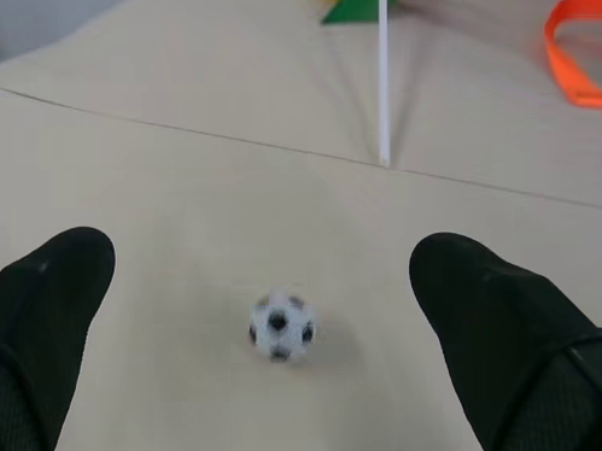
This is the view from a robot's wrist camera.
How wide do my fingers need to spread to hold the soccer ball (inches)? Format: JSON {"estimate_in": 0.9}
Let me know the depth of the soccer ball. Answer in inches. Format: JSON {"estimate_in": 6.8}
